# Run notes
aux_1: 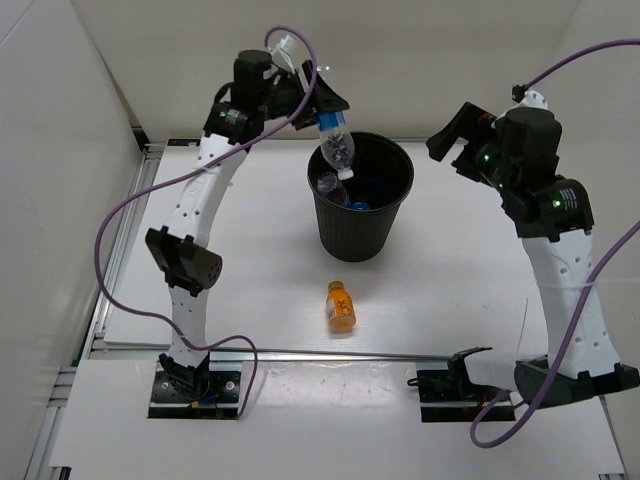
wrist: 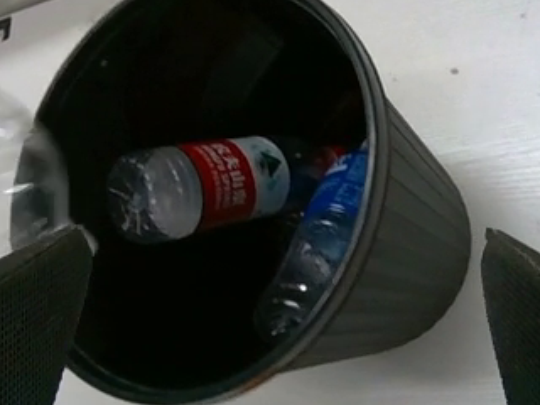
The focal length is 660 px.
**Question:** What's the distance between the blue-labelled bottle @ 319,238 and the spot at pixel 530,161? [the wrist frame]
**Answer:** 18.9 centimeters

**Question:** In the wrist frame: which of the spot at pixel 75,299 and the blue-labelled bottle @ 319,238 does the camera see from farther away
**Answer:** the blue-labelled bottle @ 319,238

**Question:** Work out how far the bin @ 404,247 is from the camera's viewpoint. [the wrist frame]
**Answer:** 35.8 centimeters

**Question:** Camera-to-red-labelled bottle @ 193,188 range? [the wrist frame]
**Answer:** 43.4 centimeters

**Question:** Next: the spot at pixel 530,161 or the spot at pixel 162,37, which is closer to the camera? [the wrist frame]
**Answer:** the spot at pixel 162,37

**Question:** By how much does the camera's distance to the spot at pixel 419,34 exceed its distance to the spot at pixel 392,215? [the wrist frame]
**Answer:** 26.5 centimeters

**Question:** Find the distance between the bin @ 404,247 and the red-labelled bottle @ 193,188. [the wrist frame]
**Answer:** 14.8 centimeters

